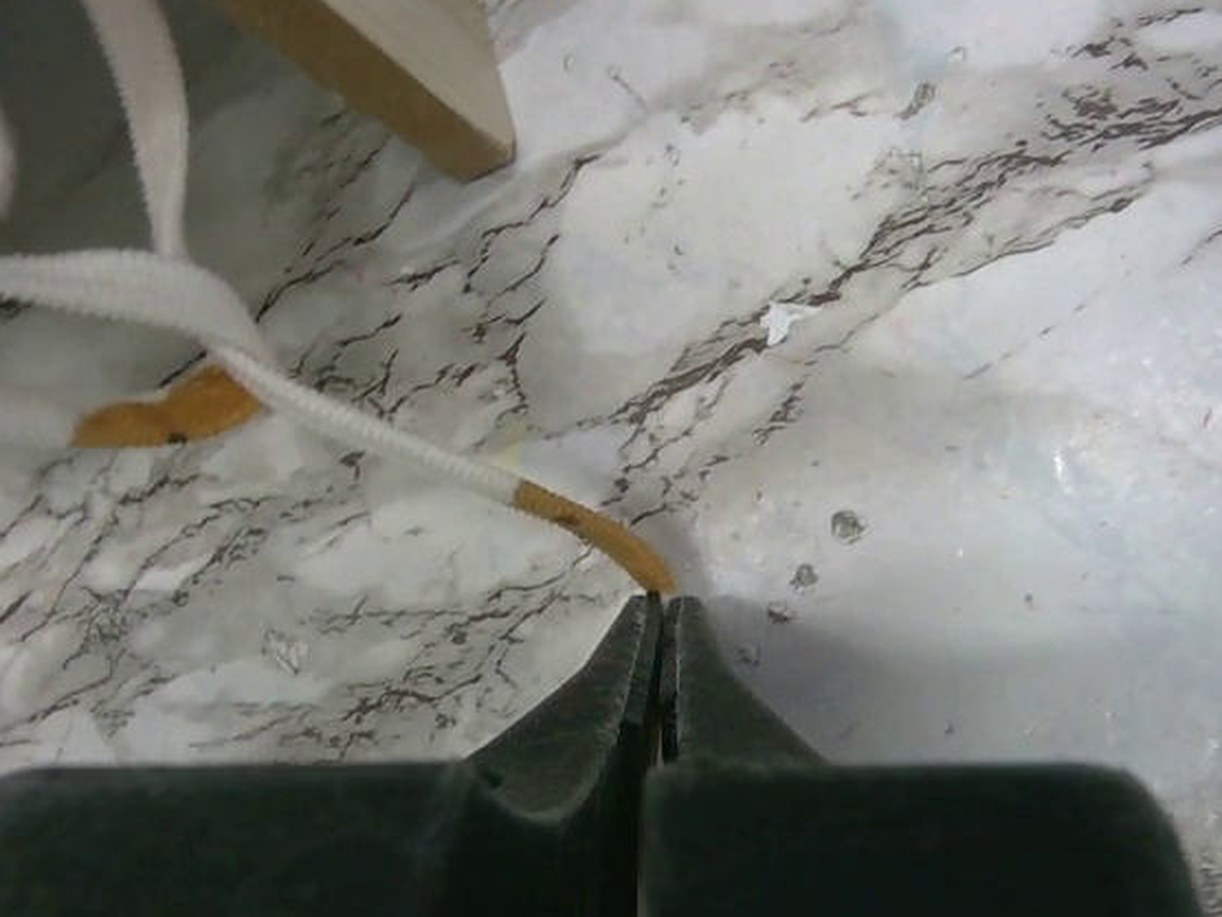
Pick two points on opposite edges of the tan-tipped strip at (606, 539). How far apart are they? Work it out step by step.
Actual size: about 3.3 cm
Opposite edges: (519, 484), (675, 584)
Size in the image = sqrt((675 - 519)^2 + (584 - 484)^2) = 185 px
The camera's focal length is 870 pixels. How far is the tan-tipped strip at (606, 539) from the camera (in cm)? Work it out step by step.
Depth = focal length * actual size / size in the image = 870 * 3.3 / 185 = 15.5 cm
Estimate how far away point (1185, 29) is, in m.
0.134
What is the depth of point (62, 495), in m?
0.204
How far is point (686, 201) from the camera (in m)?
0.159
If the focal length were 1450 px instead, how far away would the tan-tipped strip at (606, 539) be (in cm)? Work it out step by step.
Depth = focal length * actual size / size in the image = 1450 * 3.3 / 185 = 25.9 cm
